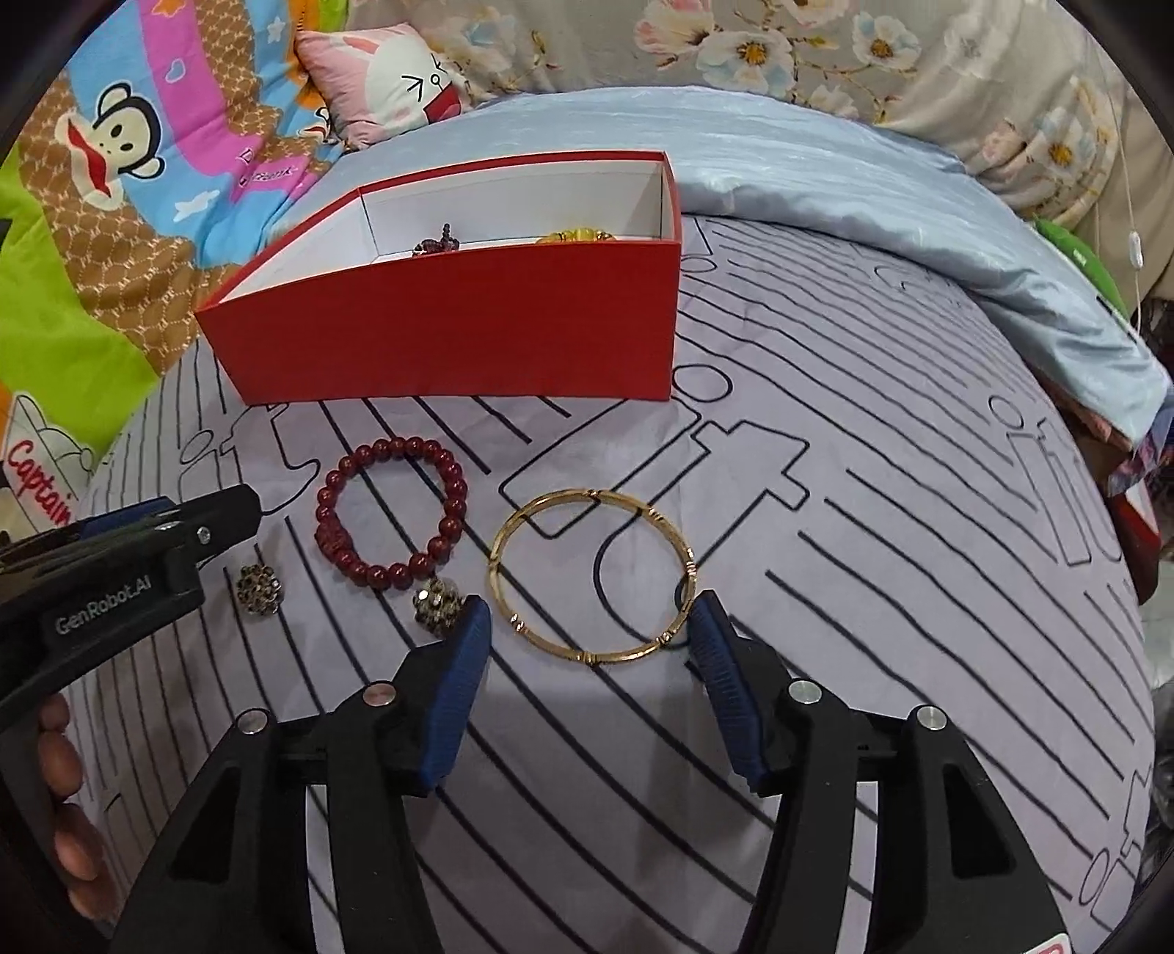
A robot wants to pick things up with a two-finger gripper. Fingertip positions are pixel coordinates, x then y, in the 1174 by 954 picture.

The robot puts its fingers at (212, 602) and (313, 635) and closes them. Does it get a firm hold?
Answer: No

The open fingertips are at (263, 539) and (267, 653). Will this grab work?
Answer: Yes

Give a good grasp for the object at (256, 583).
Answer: [[238, 639], [291, 547]]

